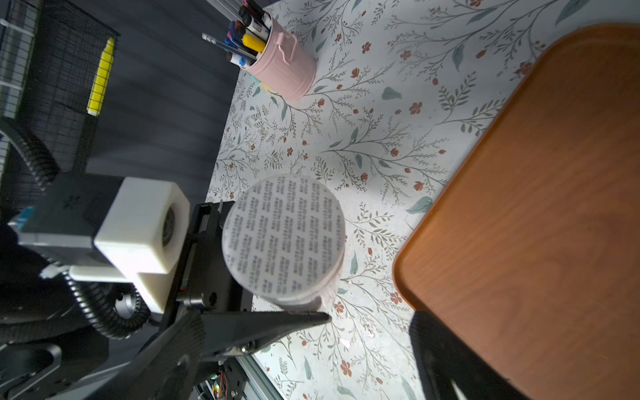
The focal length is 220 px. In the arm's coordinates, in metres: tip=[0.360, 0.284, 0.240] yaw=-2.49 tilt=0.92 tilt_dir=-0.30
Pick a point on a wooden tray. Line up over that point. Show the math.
Wooden tray: pixel (518, 260)
Going straight down, the gripper lands at: (425, 281)
Offset right in the image ≈ 0.086 m
Offset up in the image ≈ 0.024 m
Image right, in the arm's axes = (cos(yaw), sin(yaw)) = (cos(-2.49), sin(-2.49)) = (-0.795, -0.606)
Image up, in the arm's axes = (-sin(yaw), cos(yaw)) = (0.606, -0.795)
Move = offset right · image right + offset up · image up = 0.086 · (-0.795, -0.606) + 0.024 · (0.606, -0.795) = (-0.054, -0.071) m
Goal = tip + move = (0.360, 0.284) + (-0.054, -0.071) = (0.306, 0.213) m
Length of the move = √((-0.054)² + (-0.071)²) = 0.089 m
Lined up to begin with (within 0.02 m)? 0.089 ≥ 0.02, so no
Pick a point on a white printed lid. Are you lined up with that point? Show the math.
White printed lid: pixel (283, 232)
Going straight down, the gripper lands at: (425, 281)
Offset right in the image ≈ -0.007 m
Offset up in the image ≈ 0.035 m
Image right, in the arm's axes = (cos(yaw), sin(yaw)) = (cos(-2.49), sin(-2.49)) = (-0.795, -0.606)
Image up, in the arm's axes = (-sin(yaw), cos(yaw)) = (0.606, -0.795)
Move = offset right · image right + offset up · image up = -0.007 · (-0.795, -0.606) + 0.035 · (0.606, -0.795) = (0.027, -0.024) m
Goal = tip + move = (0.360, 0.284) + (0.027, -0.024) = (0.387, 0.260) m
Length of the move = √(0.027² + (-0.024)²) = 0.036 m
Lined up (within 0.02 m)? 0.036 ≥ 0.02, so no
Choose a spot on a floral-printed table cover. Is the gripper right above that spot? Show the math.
Floral-printed table cover: pixel (423, 65)
Going straight down, the gripper lands at: (425, 281)
Offset right in the image ≈ 0.029 m
Offset up in the image ≈ 0.262 m
Image right, in the arm's axes = (cos(yaw), sin(yaw)) = (cos(-2.49), sin(-2.49)) = (-0.795, -0.606)
Image up, in the arm's axes = (-sin(yaw), cos(yaw)) = (0.606, -0.795)
Move = offset right · image right + offset up · image up = 0.029 · (-0.795, -0.606) + 0.262 · (0.606, -0.795) = (0.136, -0.226) m
Goal = tip + move = (0.360, 0.284) + (0.136, -0.226) = (0.496, 0.058) m
Length of the move = √(0.136² + (-0.226)²) = 0.264 m
Lined up (within 0.02 m)? 0.264 ≥ 0.02, so no
